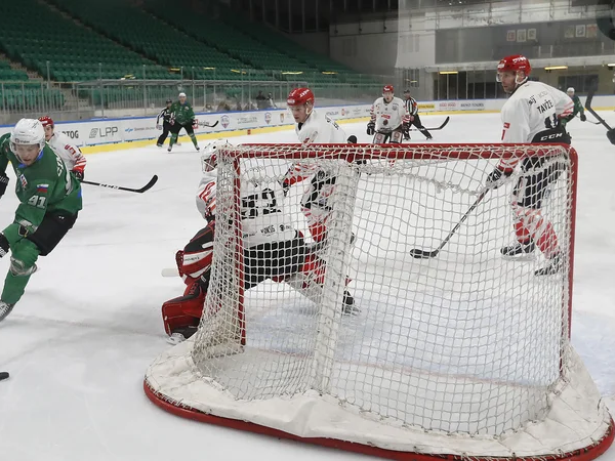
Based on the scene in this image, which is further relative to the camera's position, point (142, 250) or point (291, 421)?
point (142, 250)

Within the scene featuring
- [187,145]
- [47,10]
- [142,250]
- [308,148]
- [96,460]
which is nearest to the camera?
[96,460]

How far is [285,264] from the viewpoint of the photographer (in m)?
2.83

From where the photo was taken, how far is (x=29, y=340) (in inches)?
122

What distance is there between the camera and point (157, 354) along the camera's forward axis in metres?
2.91

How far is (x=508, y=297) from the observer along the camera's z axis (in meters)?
3.34

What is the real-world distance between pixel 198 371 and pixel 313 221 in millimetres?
829

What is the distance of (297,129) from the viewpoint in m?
4.01

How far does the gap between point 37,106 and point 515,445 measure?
1148cm

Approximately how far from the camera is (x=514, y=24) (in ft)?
88.3

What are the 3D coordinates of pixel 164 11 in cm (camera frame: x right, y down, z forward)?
(-539, -825, 2559)

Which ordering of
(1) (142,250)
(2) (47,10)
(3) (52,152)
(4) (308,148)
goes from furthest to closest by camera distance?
(2) (47,10) > (1) (142,250) > (3) (52,152) > (4) (308,148)

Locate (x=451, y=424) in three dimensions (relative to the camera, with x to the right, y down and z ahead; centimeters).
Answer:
(47, 64, 227)

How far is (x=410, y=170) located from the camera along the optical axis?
2384 mm

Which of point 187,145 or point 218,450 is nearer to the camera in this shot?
point 218,450

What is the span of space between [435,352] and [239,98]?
15324 mm

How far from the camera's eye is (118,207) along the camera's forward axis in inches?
263

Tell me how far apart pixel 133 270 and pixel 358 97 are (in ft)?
65.0

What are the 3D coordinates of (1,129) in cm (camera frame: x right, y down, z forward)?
(-490, -162, 1074)

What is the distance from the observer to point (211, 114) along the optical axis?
16.0 m

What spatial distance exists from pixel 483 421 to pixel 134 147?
12.0m

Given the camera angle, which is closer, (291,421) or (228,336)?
(291,421)

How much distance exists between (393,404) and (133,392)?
3.12ft
